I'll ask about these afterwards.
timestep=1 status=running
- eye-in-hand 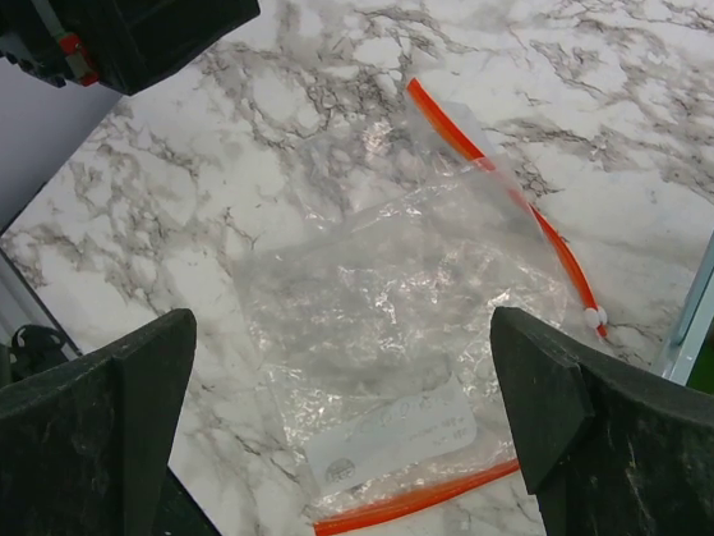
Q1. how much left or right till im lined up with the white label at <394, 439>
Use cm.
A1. right: 3.3 centimetres

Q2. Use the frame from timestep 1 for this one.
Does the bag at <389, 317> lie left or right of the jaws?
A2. right

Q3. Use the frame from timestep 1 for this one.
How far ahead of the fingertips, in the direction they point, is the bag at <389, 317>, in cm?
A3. 16.2 centimetres

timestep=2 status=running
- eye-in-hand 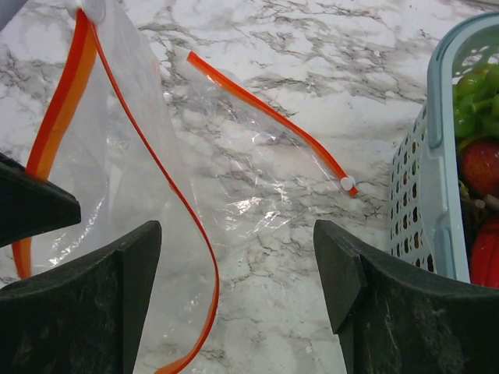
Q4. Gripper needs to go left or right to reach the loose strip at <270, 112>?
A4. right

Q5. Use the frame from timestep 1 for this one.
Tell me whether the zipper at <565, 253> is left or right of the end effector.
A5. right

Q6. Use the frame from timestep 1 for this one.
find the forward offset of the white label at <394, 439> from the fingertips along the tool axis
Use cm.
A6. 6.6 centimetres

